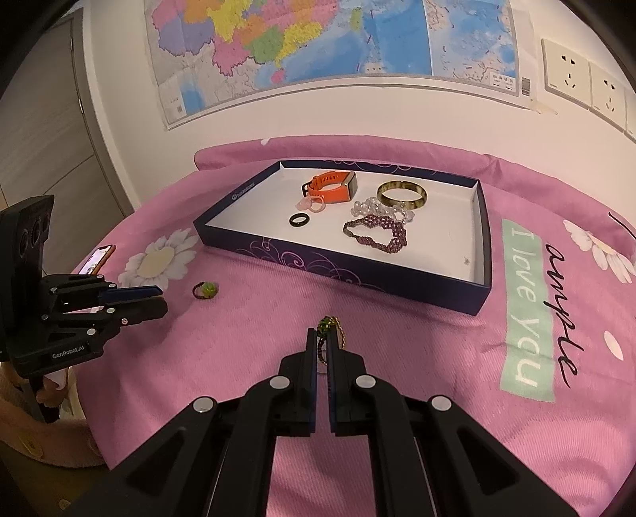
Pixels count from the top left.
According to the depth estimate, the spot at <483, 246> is 6.9 in from the camera.
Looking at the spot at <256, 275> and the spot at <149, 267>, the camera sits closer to the spot at <256, 275>.
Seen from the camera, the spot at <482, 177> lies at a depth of 11.1 in.
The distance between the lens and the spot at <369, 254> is 8.4 in.
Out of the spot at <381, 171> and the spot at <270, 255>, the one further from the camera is the spot at <381, 171>.
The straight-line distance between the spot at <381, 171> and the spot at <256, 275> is 8.3 in.
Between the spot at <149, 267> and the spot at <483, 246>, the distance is 14.6 in.
